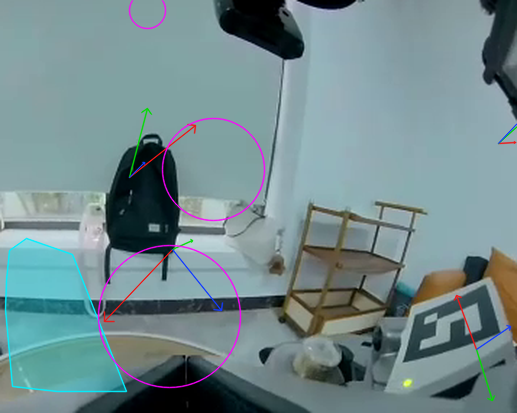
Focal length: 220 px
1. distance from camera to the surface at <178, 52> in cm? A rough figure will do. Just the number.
94
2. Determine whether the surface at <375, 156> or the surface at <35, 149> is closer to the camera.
surface at <35, 149>
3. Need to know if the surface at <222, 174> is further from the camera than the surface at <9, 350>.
Yep
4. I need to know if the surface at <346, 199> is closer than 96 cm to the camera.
Nope
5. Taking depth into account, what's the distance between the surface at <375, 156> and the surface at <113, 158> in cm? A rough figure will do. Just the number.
152
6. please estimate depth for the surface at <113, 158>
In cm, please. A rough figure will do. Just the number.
86
